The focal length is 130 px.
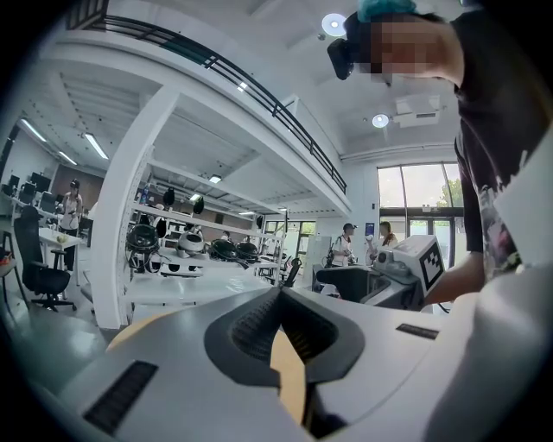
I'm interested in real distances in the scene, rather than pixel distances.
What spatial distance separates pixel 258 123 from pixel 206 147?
125.6 cm

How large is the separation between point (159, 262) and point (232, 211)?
439.7 cm

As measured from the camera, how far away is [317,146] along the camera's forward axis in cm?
297.7

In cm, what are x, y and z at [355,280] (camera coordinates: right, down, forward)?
(15.2, 11.7, 22.4)

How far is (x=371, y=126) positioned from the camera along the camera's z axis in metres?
3.368

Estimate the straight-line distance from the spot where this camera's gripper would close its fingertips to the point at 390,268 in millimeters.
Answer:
191

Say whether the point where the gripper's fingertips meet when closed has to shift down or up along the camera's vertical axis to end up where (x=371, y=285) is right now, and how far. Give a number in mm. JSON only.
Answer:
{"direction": "down", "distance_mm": 66}

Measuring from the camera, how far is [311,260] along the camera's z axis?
15.001 feet

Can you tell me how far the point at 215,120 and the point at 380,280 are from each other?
1935 mm

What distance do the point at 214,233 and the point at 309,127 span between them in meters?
5.046

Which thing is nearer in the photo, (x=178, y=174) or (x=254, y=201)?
(x=178, y=174)

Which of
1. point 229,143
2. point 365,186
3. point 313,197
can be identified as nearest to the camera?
point 229,143

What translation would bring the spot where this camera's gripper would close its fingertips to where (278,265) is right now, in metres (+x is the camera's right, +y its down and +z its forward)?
(-0.004, 0.631, 1.879)

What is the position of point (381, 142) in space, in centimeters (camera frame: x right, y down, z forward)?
(374.2, -287.9, 359.4)

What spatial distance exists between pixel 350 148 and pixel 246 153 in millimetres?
4332

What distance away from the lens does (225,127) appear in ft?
4.466

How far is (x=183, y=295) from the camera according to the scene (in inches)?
43.58

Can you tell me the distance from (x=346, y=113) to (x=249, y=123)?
3847 millimetres

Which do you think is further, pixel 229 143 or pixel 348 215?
pixel 348 215

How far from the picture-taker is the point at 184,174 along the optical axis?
106.3 cm

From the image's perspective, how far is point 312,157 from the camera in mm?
2285

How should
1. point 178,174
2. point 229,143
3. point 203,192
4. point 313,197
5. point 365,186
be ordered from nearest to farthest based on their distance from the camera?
point 178,174 < point 203,192 < point 229,143 < point 313,197 < point 365,186

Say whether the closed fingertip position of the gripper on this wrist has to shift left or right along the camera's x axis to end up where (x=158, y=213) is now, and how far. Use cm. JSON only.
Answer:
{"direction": "left", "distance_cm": 105.5}

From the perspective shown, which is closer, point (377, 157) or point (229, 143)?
point (229, 143)

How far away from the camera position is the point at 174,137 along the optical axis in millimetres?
1793

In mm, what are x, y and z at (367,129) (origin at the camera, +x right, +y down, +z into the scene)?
(3175, -3283, 3552)

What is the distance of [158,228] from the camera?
4.184 feet
